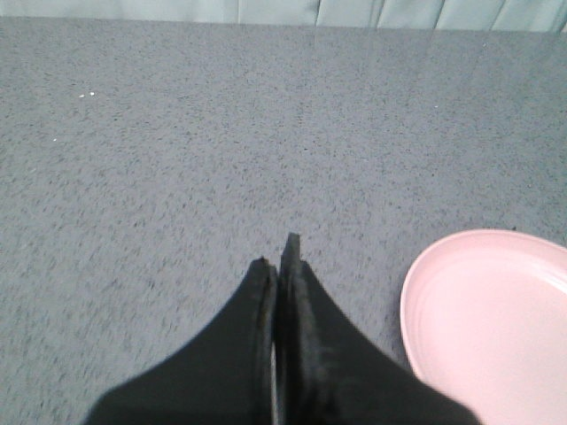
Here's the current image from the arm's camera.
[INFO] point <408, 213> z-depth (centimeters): 40.9
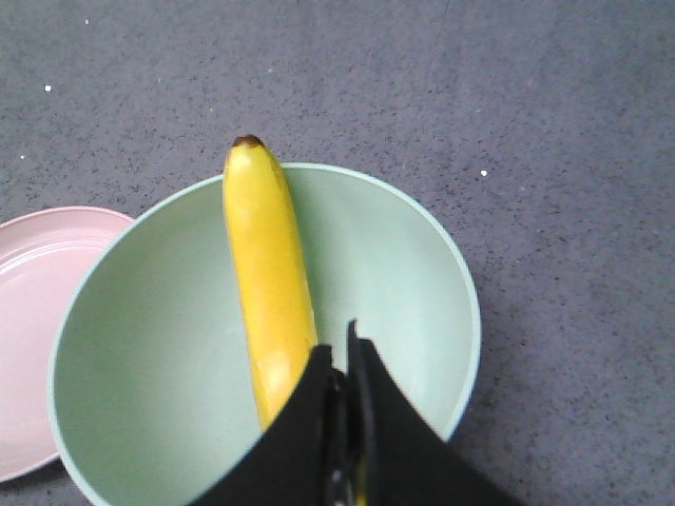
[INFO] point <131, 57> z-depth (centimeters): 56.6
